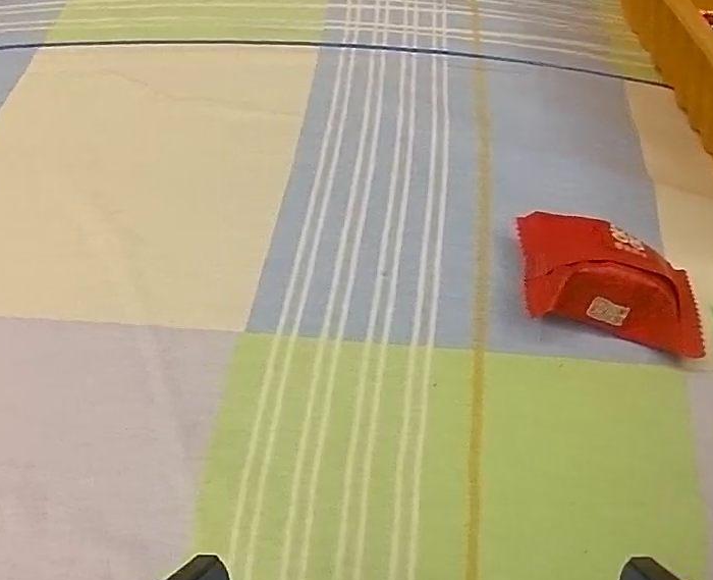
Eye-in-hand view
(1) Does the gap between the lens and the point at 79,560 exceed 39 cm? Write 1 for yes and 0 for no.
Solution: 0
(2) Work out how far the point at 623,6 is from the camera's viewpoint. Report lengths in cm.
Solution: Roughly 37.5 cm from the viewpoint.
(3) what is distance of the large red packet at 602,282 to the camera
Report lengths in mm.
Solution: 239 mm from the camera.
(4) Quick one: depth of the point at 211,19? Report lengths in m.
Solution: About 0.375 m.
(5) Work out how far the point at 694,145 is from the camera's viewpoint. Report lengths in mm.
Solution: Somewhere near 322 mm.
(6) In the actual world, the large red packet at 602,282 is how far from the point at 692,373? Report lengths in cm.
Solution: That's roughly 4.6 cm.
